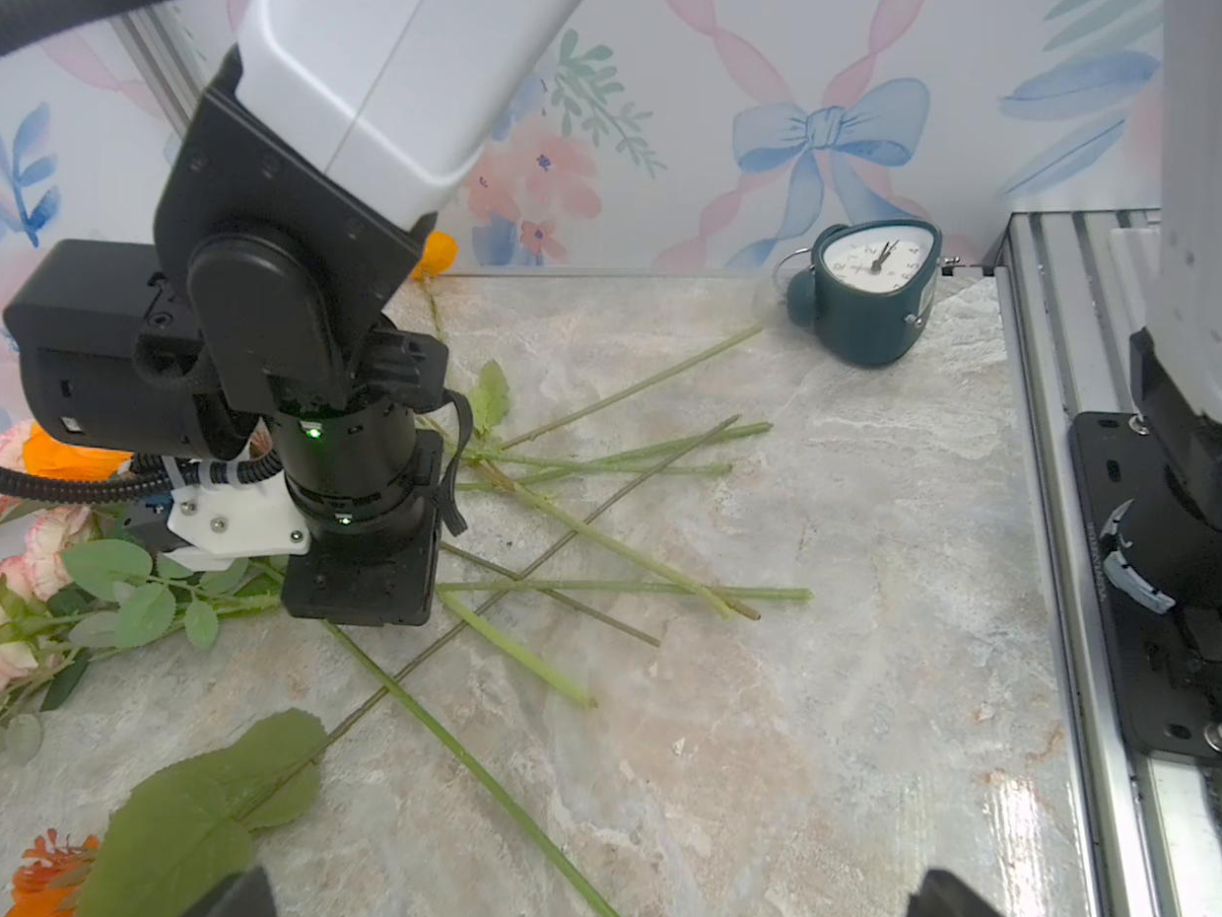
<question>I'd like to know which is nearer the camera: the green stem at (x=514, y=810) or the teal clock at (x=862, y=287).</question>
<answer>The green stem.</answer>
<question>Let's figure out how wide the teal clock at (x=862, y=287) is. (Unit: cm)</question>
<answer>9.2 centimetres.</answer>
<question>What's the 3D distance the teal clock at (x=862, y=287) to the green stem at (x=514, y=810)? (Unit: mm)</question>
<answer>367 millimetres.</answer>
